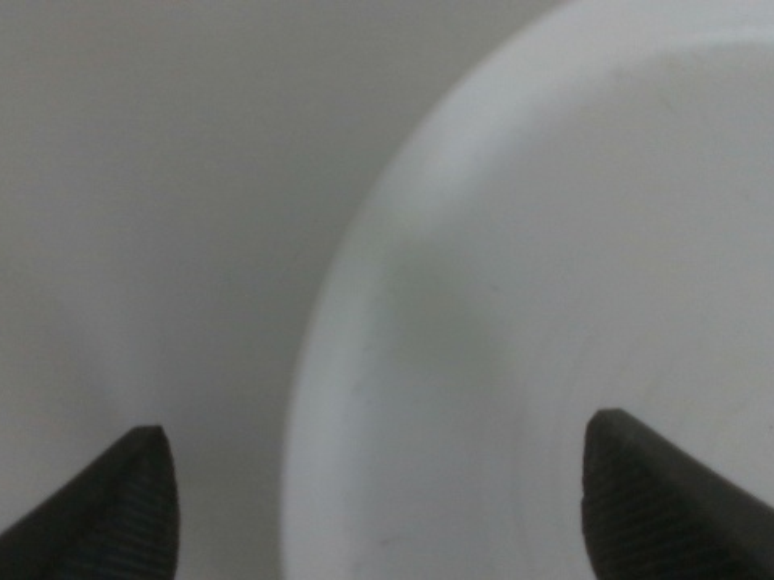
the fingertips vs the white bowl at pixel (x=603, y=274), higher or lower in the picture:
Lower
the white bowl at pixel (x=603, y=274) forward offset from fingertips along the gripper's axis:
5 cm
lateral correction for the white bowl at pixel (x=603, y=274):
Right
